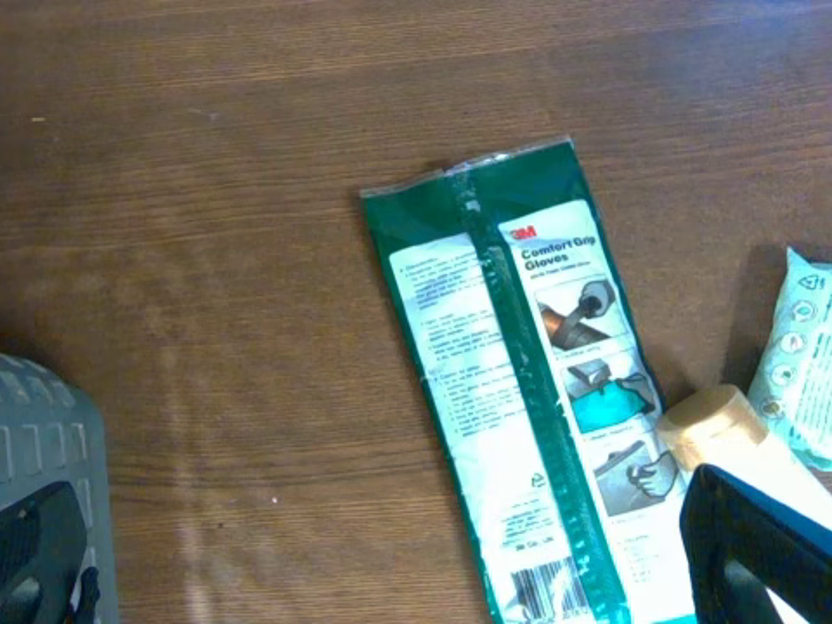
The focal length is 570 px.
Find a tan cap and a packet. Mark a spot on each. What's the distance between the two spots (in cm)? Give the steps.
Tan cap: pixel (708, 427), depth ≈ 29.4 cm
Packet: pixel (508, 295), depth ≈ 33.9 cm
Difference across the image ≈ 11.8 cm
Depth difference = 33.9 - 29.4 = 4.5 cm
Distance = √(difference across the image² + depth difference²) = √(11.8² + 4.5²) = 12.6 cm
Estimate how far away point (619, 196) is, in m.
0.358
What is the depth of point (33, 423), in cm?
27.1
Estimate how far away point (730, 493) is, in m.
0.080
